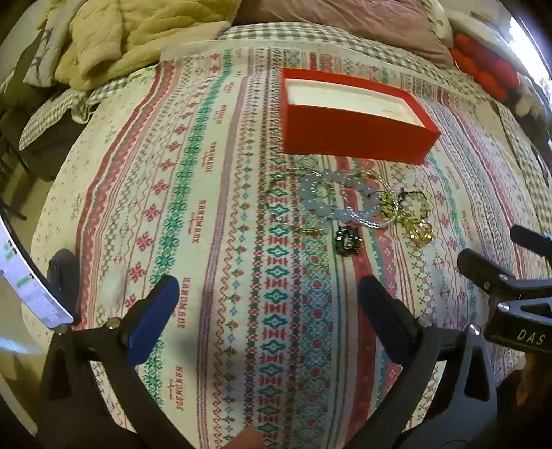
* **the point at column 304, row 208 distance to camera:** 0.178m.
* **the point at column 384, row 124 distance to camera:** 0.162m.
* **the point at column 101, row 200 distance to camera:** 0.185m.
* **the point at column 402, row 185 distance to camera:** 0.198m.
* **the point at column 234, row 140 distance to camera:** 0.213m.
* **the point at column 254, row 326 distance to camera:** 0.127m.
